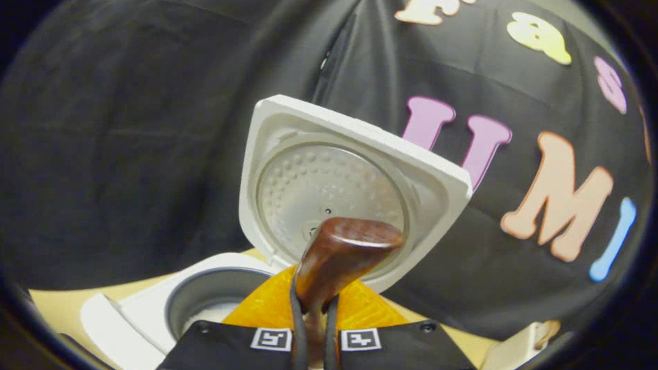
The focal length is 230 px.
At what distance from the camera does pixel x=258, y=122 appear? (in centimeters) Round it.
It's 23 cm away.

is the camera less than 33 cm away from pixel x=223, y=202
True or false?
False.

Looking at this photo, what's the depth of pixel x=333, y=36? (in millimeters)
Its depth is about 567 mm.

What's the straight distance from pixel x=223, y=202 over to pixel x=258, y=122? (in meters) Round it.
My estimate is 0.62 m.

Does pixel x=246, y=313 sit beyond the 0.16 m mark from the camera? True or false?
False.

